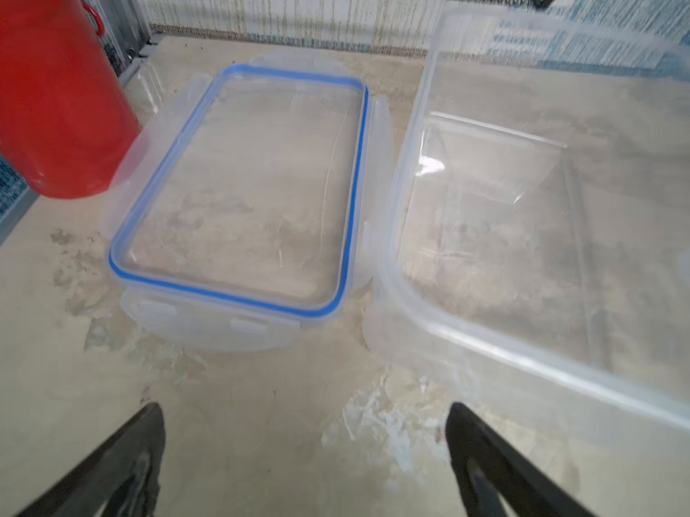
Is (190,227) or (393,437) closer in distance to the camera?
(393,437)

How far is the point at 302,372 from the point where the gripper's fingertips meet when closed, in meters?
0.06

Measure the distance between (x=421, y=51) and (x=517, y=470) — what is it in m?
0.36

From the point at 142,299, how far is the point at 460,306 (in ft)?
0.63

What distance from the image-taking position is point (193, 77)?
0.27 metres

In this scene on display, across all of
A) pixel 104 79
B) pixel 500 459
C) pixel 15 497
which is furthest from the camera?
pixel 104 79

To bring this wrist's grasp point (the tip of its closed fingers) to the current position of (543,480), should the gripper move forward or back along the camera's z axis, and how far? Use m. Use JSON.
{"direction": "back", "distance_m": 0.024}

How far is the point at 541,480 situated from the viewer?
7.2 centimetres

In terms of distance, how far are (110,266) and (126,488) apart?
14.8 centimetres

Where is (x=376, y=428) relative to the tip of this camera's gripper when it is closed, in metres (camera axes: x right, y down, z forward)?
(0.027, 0.031, 0.053)

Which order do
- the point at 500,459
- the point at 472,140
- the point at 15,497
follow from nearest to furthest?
1. the point at 500,459
2. the point at 15,497
3. the point at 472,140

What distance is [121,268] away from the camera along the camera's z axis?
16.6 cm

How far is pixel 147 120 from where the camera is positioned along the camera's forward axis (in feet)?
0.78

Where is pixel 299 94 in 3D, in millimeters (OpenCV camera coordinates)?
(-46, -149, 273)

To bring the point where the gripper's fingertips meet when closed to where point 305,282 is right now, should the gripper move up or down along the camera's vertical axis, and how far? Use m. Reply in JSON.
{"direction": "up", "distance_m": 0.034}

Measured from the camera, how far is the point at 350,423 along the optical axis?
147 millimetres

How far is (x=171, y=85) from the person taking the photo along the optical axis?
0.26 meters

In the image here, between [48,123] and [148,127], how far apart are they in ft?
0.26

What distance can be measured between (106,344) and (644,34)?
579mm

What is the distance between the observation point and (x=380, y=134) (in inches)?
10.00

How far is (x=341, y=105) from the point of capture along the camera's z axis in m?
0.27

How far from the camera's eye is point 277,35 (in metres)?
0.33

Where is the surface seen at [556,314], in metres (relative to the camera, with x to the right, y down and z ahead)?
(0.124, 0.031, 0.192)

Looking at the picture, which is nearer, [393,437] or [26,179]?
[393,437]

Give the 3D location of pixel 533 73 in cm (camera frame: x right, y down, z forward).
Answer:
(19.1, -18.0, 32.3)

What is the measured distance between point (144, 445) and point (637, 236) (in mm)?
306
